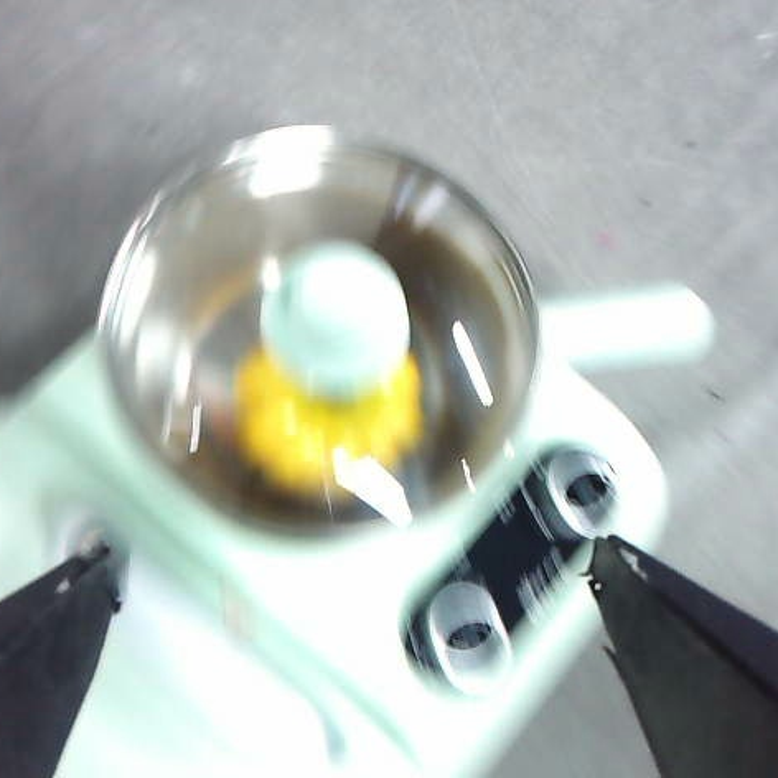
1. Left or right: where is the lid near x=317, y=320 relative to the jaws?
Left
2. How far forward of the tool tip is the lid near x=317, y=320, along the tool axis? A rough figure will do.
0.11 metres
